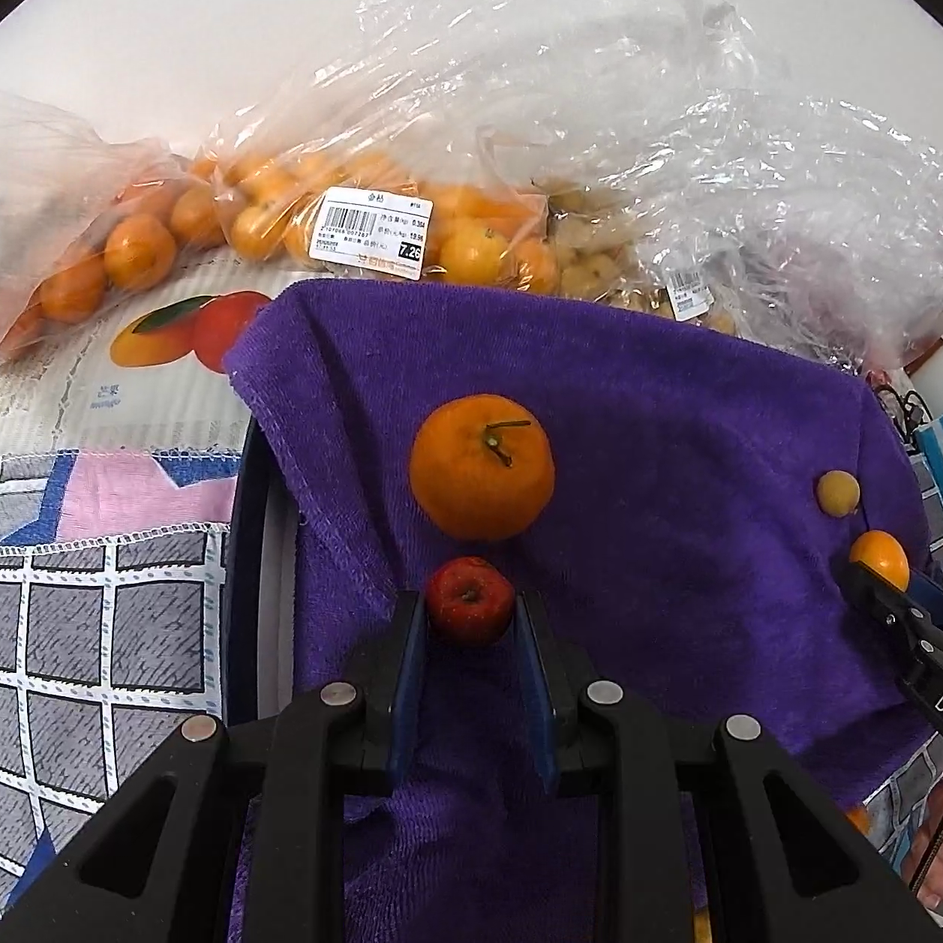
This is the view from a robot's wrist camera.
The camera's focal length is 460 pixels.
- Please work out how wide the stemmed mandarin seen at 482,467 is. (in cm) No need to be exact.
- Roughly 4 centimetres
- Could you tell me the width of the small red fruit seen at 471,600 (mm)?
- Roughly 23 millimetres
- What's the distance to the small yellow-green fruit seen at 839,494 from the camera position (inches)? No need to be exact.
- Roughly 7 inches
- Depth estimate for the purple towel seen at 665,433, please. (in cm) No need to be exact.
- Roughly 18 centimetres
